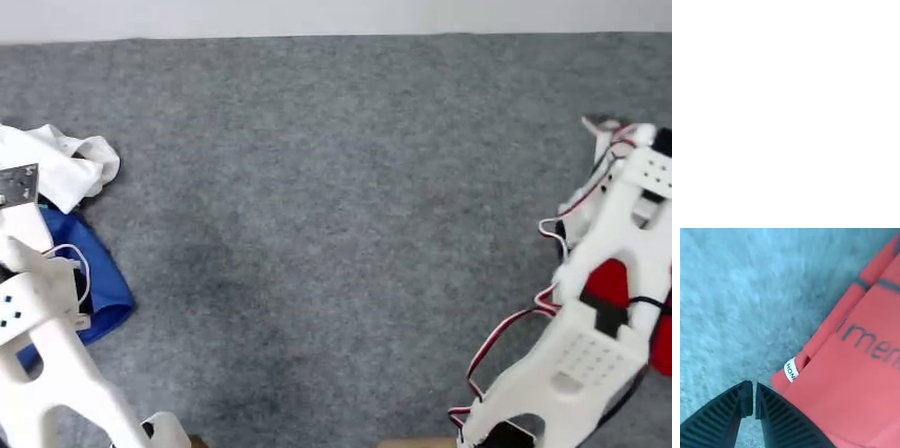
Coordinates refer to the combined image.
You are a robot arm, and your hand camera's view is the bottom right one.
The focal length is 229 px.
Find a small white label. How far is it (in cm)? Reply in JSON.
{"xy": [789, 370], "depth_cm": 16.5}
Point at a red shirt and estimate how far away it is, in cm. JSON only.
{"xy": [865, 381], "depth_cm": 15.5}
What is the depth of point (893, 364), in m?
0.150
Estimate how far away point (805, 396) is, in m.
0.161
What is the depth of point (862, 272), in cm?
13.9
